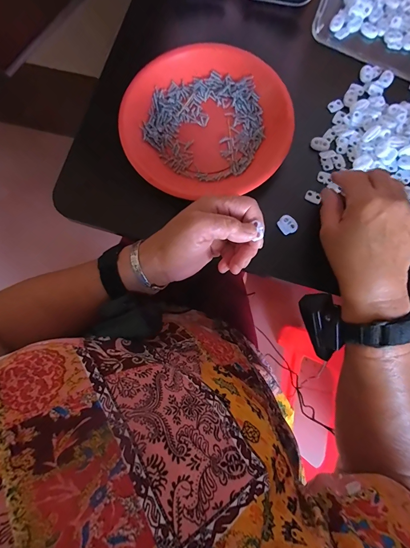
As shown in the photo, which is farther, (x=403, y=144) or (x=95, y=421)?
(x=403, y=144)

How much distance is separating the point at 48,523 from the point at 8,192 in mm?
1549

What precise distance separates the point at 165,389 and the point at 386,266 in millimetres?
217

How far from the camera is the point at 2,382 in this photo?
0.21 metres

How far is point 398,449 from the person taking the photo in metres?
0.27

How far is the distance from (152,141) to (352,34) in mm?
290

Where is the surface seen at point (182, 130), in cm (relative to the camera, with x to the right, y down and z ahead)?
(-2.7, -17.4, 37.0)

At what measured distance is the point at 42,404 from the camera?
0.20 metres

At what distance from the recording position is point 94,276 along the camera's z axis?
12.28 inches

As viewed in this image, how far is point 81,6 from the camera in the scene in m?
1.34

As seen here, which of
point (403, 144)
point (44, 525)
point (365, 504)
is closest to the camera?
point (44, 525)

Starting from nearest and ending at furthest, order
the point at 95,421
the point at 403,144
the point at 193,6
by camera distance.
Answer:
the point at 95,421, the point at 403,144, the point at 193,6

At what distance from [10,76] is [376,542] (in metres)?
1.73

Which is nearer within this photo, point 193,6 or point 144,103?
point 144,103

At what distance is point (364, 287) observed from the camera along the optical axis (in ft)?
0.90

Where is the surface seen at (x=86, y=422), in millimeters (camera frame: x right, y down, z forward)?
(-79, 99, 201)

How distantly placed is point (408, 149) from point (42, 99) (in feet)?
4.86

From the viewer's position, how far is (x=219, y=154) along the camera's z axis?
36.3 cm

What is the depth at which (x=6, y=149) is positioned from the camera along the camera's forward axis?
1.31 metres

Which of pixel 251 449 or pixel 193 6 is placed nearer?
pixel 251 449

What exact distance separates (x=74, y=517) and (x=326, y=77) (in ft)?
1.75

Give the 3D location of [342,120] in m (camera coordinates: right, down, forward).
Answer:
(0.168, -0.186, 0.369)

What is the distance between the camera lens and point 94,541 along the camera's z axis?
15.5 centimetres
